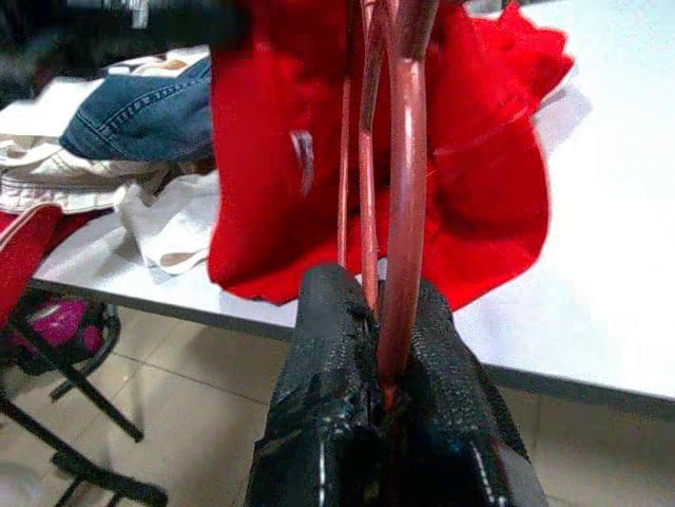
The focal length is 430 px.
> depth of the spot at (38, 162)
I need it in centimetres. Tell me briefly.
In this image, the depth of the spot at (38, 162) is roughly 41.1 cm.
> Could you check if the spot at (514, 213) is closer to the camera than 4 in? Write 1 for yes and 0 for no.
0
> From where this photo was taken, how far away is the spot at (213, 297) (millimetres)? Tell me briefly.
The depth of the spot at (213, 297) is 291 mm.
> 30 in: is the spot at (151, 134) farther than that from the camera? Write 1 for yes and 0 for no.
0
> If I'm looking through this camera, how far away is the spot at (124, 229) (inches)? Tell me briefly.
Measured from the camera, the spot at (124, 229) is 16.3 in away.
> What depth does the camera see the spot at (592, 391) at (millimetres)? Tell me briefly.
Along the camera's viewing axis, the spot at (592, 391) is 184 mm out.
